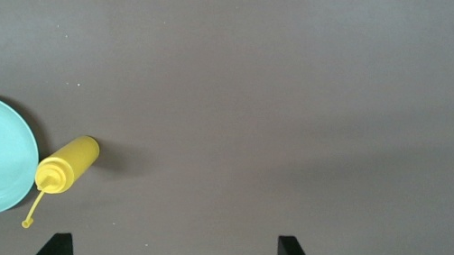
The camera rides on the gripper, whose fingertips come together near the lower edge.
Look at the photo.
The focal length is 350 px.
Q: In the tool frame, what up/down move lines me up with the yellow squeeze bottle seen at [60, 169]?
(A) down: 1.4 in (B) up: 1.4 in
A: (A) down: 1.4 in
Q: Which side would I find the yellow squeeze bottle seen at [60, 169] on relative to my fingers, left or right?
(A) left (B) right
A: (A) left
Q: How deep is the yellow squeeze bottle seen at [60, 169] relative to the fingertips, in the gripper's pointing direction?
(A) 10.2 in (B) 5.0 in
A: (A) 10.2 in
